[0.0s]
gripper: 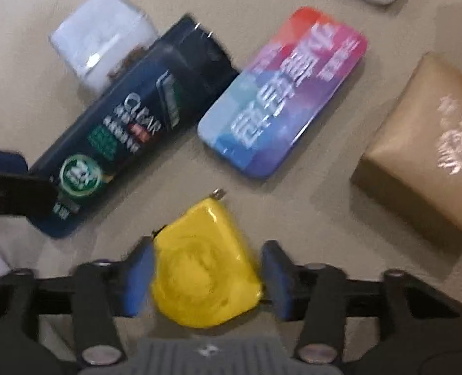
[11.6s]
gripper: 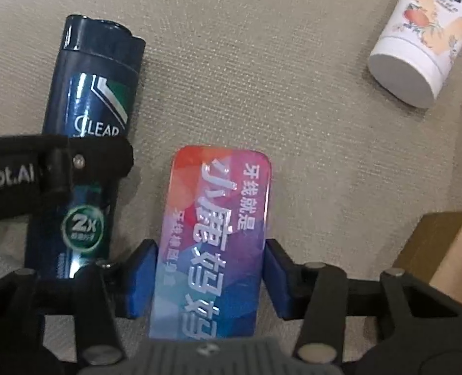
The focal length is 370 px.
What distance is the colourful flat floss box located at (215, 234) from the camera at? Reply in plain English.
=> The camera sees the colourful flat floss box located at (215, 234) at a depth of 12.4 cm.
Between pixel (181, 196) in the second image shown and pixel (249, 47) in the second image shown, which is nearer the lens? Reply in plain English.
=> Of pixel (249, 47) in the second image shown and pixel (181, 196) in the second image shown, the one in front from the camera's view is pixel (181, 196) in the second image shown.
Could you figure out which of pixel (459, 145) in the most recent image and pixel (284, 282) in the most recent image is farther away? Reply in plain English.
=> Comparing pixel (459, 145) in the most recent image with pixel (284, 282) in the most recent image, the object at greater depth is pixel (459, 145) in the most recent image.
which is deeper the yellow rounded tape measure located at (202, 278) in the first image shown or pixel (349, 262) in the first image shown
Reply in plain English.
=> Ranking the yellow rounded tape measure located at (202, 278) in the first image shown and pixel (349, 262) in the first image shown by depth, the farther comes out as pixel (349, 262) in the first image shown.
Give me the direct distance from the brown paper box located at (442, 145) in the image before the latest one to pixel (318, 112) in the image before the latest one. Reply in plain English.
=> The Euclidean distance from the brown paper box located at (442, 145) in the image before the latest one to pixel (318, 112) in the image before the latest one measures 6.4 cm.
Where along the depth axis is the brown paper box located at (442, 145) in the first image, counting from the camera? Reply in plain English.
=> The camera sees the brown paper box located at (442, 145) in the first image at a depth of 13.0 cm.
